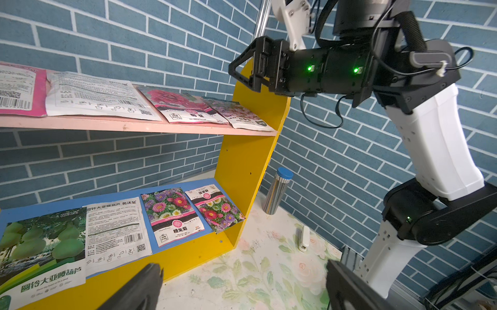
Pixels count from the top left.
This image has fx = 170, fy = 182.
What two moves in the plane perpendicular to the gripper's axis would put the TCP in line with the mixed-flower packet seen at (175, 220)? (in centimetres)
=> 17.2 centimetres to the left, then 22.6 centimetres down
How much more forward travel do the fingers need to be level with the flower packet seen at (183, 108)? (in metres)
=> ~0.269 metres
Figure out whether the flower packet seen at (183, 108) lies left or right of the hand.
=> Left
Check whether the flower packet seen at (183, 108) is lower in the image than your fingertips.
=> No
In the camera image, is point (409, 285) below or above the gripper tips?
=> Below
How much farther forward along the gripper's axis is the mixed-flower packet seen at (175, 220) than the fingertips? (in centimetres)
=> ~27.4 centimetres
